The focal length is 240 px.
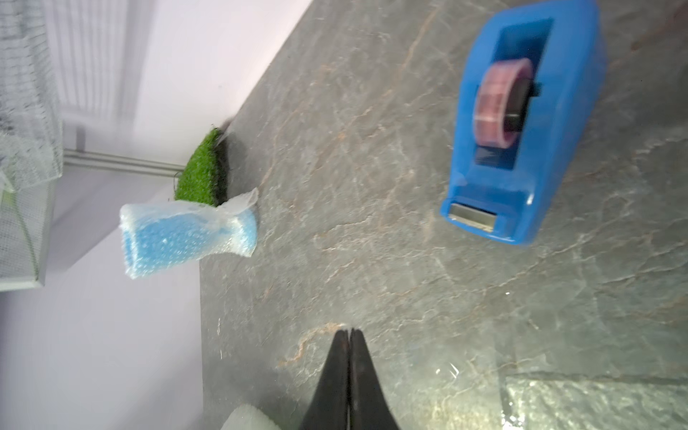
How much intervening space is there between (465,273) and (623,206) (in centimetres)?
9.1

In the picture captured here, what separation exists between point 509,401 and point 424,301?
76mm

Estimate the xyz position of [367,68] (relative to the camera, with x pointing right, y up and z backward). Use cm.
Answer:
(2.4, 14.1, -26.0)

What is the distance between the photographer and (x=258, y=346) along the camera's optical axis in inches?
16.19

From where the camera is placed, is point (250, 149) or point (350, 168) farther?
point (250, 149)

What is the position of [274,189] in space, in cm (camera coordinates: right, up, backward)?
(-11.5, 3.1, -39.3)

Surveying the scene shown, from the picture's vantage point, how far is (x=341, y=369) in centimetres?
7.2

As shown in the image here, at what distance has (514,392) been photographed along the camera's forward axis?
155 mm

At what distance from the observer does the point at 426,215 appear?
205mm

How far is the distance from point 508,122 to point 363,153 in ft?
0.489

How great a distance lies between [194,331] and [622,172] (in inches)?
34.41

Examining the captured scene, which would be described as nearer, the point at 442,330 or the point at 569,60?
the point at 569,60

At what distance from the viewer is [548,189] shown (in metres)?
0.131

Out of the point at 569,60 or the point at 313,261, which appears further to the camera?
the point at 313,261

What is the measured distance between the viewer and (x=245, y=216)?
411 mm

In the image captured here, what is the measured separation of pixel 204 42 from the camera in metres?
0.404

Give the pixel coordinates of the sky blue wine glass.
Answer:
[186,234]

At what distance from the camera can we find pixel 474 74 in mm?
137

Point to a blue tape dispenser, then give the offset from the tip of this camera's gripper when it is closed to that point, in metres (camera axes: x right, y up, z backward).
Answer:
(521, 149), offset (0.092, 0.080, -0.032)
